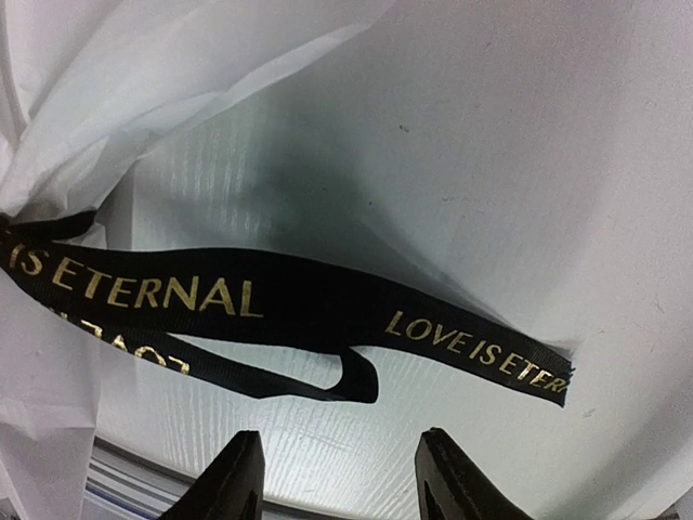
The camera depth at the spot at (497, 39) is 8.8 centimetres.
The distance from the spot at (313, 80) to the spot at (226, 36) is 3.0 centimetres.
The spot at (324, 50) lies at a distance from the spot at (177, 193) of about 6.7 centimetres.
In this image, the depth of the spot at (454, 138) is roughly 10.2 centimetres.
